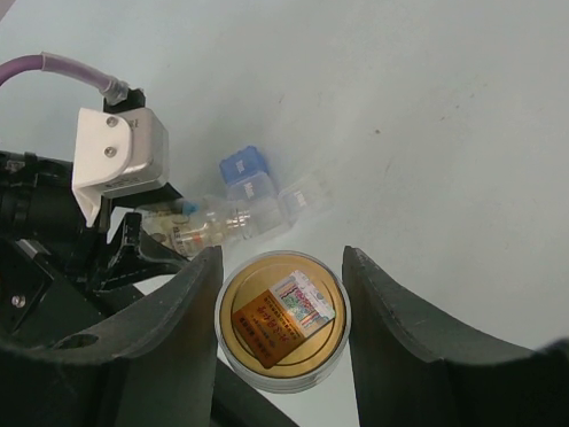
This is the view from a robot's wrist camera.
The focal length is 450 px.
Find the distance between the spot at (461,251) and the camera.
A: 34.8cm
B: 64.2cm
A
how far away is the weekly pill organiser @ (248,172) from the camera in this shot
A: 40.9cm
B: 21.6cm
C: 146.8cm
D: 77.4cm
A
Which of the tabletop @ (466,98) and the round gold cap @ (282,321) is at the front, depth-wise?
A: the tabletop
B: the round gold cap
B
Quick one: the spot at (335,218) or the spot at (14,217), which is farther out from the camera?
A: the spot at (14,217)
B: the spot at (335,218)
B
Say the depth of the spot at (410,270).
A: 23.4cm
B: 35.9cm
B
